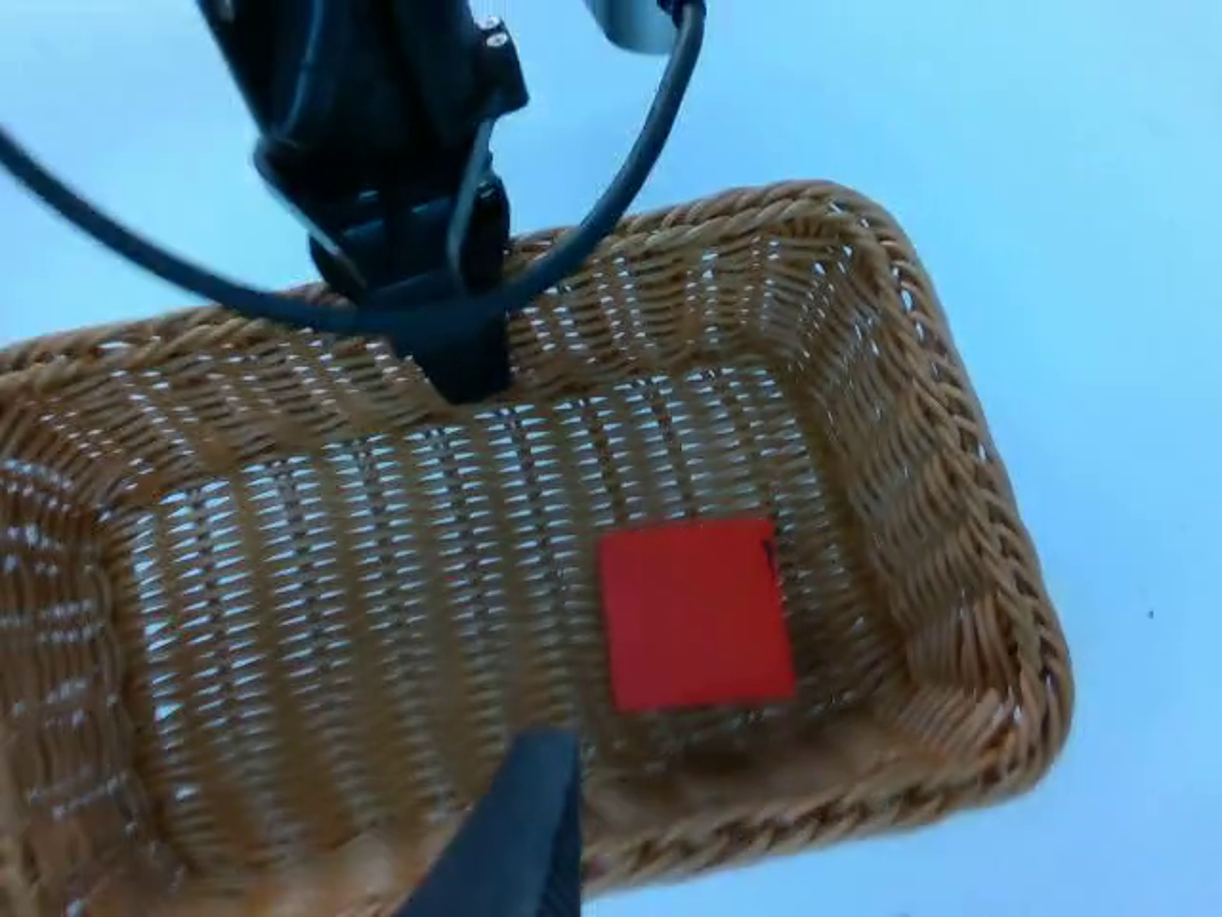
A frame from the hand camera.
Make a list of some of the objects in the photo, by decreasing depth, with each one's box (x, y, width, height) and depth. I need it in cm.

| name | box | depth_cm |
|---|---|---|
| brown wicker basket | [0, 183, 1073, 734] | 46.9 |
| red square block | [600, 520, 196, 193] | 41.9 |

